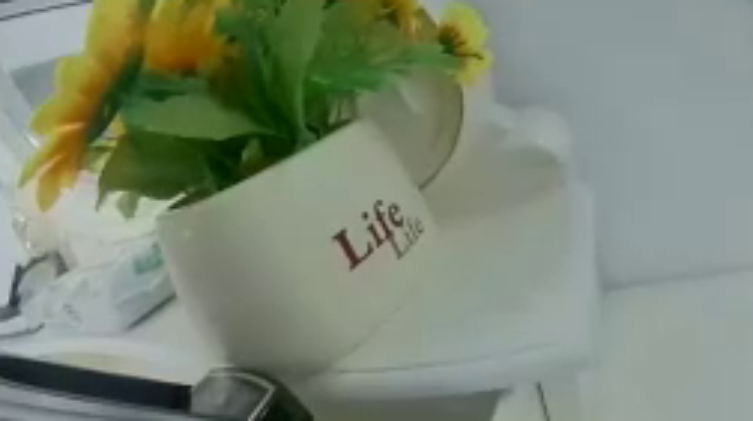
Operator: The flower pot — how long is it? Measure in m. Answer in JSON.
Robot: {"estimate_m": 0.110}
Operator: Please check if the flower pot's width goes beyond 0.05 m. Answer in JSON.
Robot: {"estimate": true}
